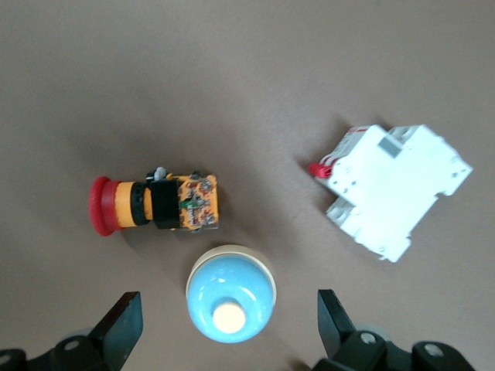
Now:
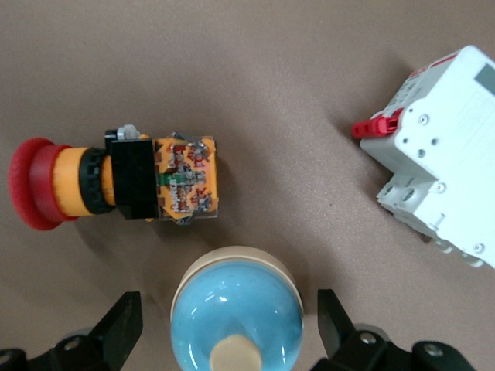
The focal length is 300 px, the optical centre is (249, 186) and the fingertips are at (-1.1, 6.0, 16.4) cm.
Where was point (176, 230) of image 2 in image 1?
[190, 235]
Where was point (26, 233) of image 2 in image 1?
[90, 238]
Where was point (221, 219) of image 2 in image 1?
[220, 227]
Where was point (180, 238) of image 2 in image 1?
[193, 240]
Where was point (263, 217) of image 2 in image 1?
[249, 225]
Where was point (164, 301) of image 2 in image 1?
[181, 282]
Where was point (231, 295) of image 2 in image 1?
[227, 277]
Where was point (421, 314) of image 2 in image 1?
[356, 291]
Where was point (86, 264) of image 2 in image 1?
[127, 257]
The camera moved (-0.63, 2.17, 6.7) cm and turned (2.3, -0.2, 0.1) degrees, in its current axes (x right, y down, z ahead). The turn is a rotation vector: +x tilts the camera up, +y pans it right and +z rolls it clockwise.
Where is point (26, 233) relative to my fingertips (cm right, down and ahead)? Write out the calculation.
Same point in image 1: (90, 238)
Lens distortion: small
Corrected for the turn = (90, 238) rotated by (-2.3, 0.2, -0.1) degrees = (90, 251)
Parallax in x = 90 - 26 = 64 px
Pixels from centre = 90 - 249 = -159 px
Depth = (focal length × move right - pixels from centre × move ahead) / parallax = (300 × (-0.63) - (-159) × 6.7) / 64 = (-189 - (-1065.3)) / 64 = 876.3 / 64 = 13.7 cm
Right of the camera = (x - centre x) × depth / focal length = (26 - 249) × 13.7 / 300 = -10.2 cm
Down from the camera = (y - centre y) × depth / focal length = (233 - 186) × 13.7 / 300 = 2.1 cm
Offset = (right, down, depth) - fingertips = (-10.2, 2.1, 13.7) - (-1.1, 6.0, 16.4) = (-9.1, -3.9, -2.7) cm
Would the fingertips close on that exact spot? no
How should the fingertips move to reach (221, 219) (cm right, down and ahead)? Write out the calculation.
Same point in image 1: (220, 227)
Lens distortion: small
Corrected for the turn = (220, 227) rotated by (-2.3, 0.2, -0.1) degrees = (221, 239)
Parallax in y = 239 - 219 = 20 px
Pixels from centre = 239 - 186 = 53 px
Depth = (focal length × move down - pixels from centre × move ahead) / parallax = (300 × 2.17 - 53 × 6.7) / 20 = (651 - 355.1) / 20 = 295.9 / 20 = 14.8 cm
Right of the camera = (x - centre x) × depth / focal length = (221 - 249) × 14.8 / 300 = -1.4 cm
Down from the camera = (y - centre y) × depth / focal length = (219 - 186) × 14.8 / 300 = 1.6 cm
Offset = (right, down, depth) - fingertips = (-1.4, 1.6, 14.8) - (-1.1, 6.0, 16.4) = (-0.3, -4.4, -1.6) cm
Would the fingertips close on that exact spot? no
